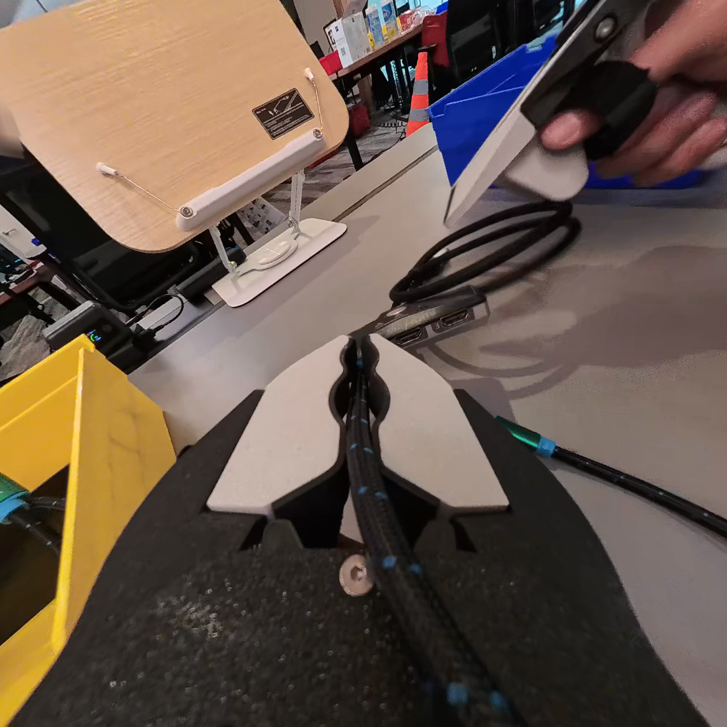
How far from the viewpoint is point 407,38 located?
7.337 feet

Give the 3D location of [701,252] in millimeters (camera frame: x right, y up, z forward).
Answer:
(245, 80, 221)

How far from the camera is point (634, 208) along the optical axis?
10.98 inches

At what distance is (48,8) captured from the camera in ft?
12.589

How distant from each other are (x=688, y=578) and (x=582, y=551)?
0.406 feet

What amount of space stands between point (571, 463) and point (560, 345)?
0.295 feet

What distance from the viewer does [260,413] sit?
0.086 m

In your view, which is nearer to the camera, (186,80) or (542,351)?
(542,351)

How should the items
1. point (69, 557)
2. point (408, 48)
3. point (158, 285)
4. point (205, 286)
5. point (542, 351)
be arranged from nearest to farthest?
point (69, 557) < point (542, 351) < point (205, 286) < point (158, 285) < point (408, 48)

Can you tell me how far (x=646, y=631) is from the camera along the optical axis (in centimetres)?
11.7

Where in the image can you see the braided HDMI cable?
[364,452]

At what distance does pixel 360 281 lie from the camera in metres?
0.371

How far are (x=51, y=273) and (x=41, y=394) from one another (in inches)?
85.29

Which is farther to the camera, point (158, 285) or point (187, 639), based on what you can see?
point (158, 285)

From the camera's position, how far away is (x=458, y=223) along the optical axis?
0.379 metres

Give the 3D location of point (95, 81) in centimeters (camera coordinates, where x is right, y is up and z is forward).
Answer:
(-27.9, 29.5, 31.8)

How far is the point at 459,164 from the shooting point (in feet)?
1.353

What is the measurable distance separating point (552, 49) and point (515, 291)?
15.94 inches
